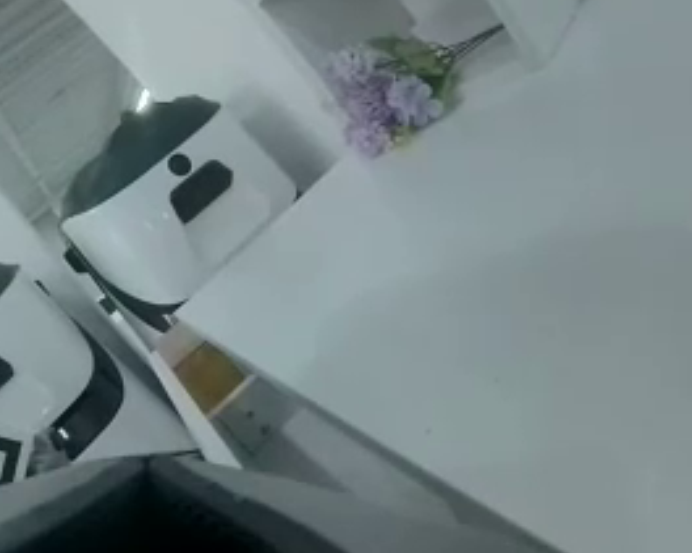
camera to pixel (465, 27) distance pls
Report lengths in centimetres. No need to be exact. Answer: Pixel (465, 27) sits about 60 centimetres away.
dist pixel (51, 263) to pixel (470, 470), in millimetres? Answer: About 1587 millimetres apart.
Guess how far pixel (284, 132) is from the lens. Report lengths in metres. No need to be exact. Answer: I'd estimate 1.12 metres.
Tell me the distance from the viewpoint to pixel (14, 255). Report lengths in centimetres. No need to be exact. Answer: It's about 113 centimetres away.
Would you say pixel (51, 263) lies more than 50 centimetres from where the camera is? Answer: yes
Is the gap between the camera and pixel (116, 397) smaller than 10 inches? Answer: no
